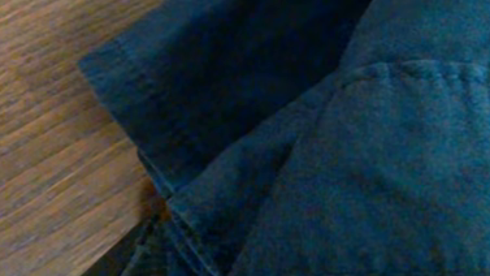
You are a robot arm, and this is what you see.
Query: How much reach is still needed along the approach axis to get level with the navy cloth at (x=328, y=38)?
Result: 61 mm.
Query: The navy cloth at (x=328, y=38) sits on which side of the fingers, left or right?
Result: Right, as far as I can tell.
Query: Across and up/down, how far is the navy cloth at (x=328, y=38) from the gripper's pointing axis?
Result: It's 25 mm to the right and 25 mm up in the gripper's frame.
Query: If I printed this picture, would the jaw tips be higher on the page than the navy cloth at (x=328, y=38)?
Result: No.
